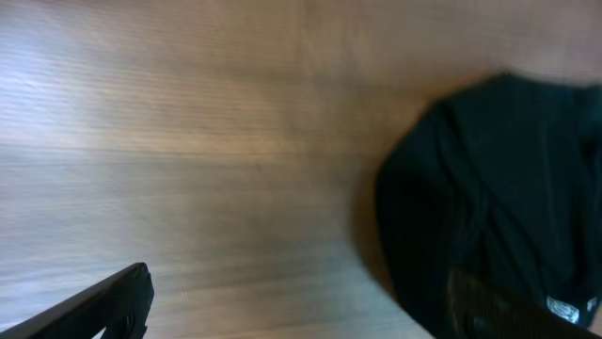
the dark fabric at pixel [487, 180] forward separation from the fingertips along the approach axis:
0.123 m
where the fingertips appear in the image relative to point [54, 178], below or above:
Below
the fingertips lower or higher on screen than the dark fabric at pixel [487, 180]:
Lower
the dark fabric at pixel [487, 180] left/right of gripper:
Right
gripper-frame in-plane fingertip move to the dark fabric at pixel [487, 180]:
0.135 m right, 0.031 m down
